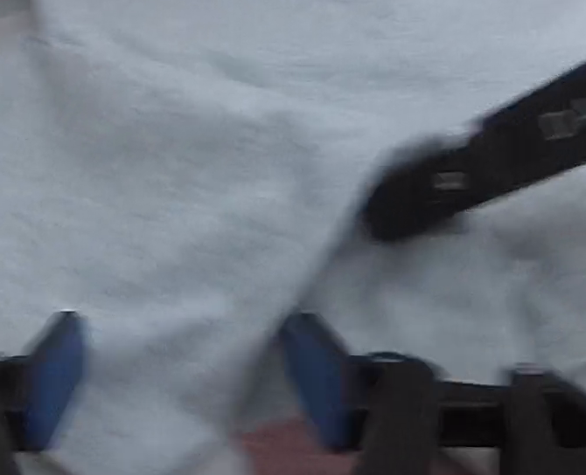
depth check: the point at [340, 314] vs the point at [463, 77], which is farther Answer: the point at [463, 77]
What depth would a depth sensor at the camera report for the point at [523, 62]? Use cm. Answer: 30.5 cm
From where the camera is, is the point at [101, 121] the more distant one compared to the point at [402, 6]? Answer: no
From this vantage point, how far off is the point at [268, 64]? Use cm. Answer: 27.9 cm
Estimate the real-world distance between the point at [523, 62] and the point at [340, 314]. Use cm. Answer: 18.3 cm
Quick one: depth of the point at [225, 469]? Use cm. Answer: 16.6 cm
